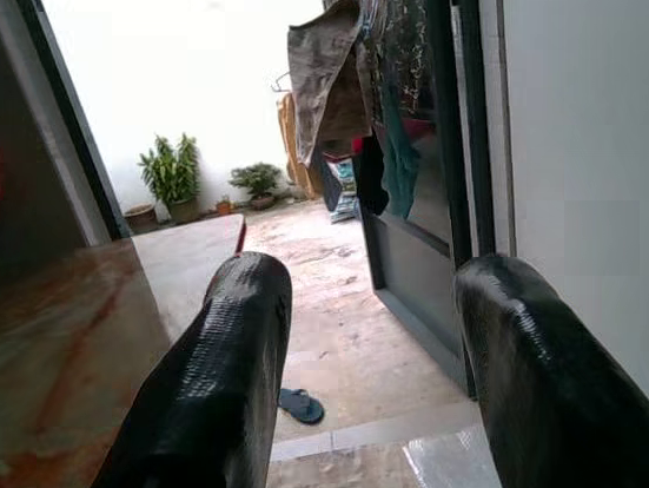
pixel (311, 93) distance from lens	130.2 cm
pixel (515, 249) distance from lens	102.0 cm
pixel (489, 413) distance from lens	8.4 cm
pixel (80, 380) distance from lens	40.9 cm
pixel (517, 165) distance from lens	94.3 cm
